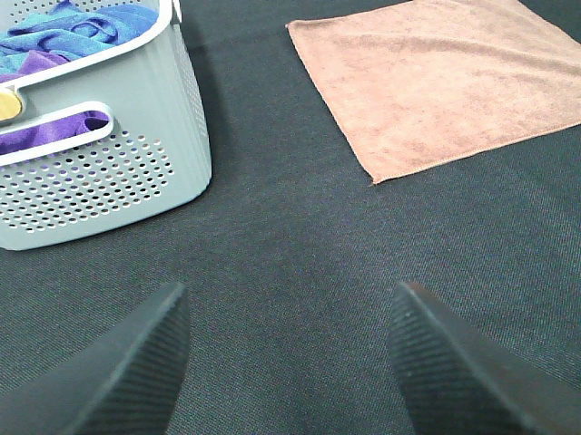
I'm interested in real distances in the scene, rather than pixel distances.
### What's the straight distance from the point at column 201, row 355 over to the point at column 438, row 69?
About 17.5 in apart.

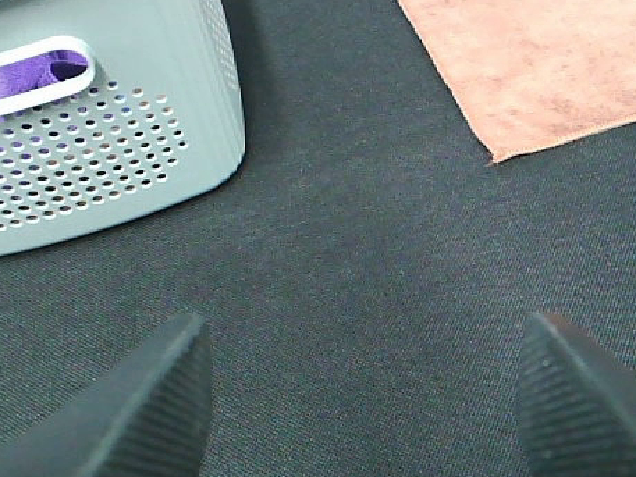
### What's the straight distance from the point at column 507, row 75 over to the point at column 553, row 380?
About 17.2 in apart.

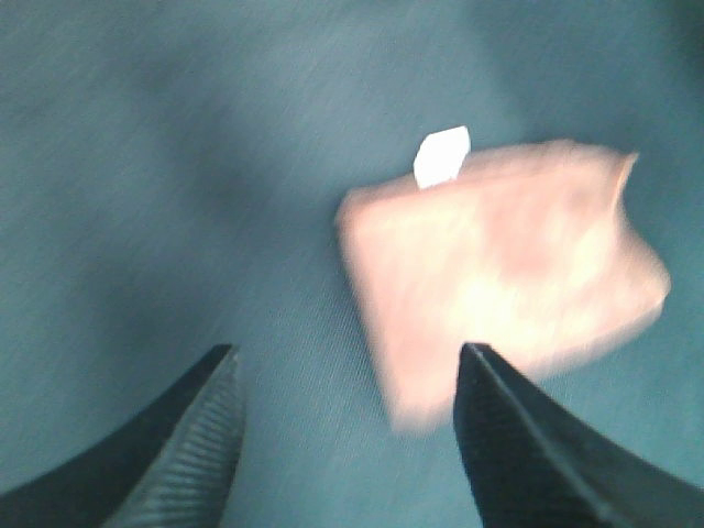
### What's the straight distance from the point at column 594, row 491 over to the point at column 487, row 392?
About 1.3 in apart.

